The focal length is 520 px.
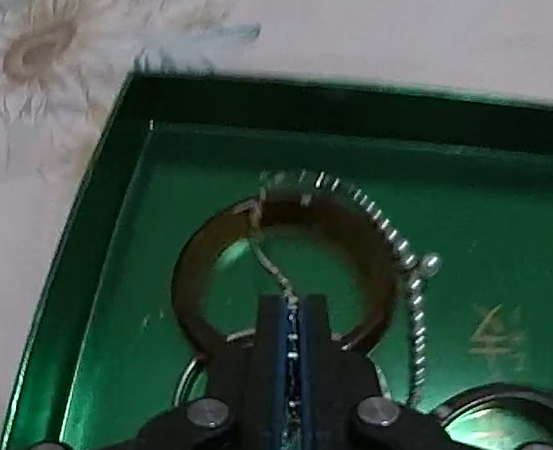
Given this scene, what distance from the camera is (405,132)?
8.56 inches

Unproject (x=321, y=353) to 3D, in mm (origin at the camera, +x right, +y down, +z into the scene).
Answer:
(9, 26, 104)

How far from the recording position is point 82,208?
0.17 meters

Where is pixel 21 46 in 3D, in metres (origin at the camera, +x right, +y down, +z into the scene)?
(-0.152, -0.102, 0.269)

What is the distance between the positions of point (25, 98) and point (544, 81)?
27.6cm

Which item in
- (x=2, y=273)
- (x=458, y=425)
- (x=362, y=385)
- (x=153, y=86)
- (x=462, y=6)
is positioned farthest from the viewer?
(x=462, y=6)

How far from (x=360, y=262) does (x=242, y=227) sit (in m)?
0.04

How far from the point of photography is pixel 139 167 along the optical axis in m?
0.22

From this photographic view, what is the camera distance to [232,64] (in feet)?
0.83

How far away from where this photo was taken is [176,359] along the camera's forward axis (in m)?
0.17

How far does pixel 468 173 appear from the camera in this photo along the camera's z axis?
214 millimetres

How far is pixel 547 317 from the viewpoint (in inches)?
7.00

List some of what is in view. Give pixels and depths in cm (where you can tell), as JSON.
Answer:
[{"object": "green tray", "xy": [471, 118], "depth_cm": 20.7}, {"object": "thin silver chain", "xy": [411, 271]}, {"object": "brown bangle", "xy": [293, 262]}]

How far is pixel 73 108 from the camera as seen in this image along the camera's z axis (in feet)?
0.78

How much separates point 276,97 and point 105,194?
80mm

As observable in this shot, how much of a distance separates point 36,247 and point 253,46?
0.15 m

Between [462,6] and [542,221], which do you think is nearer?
[542,221]

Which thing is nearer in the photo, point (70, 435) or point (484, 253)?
point (70, 435)
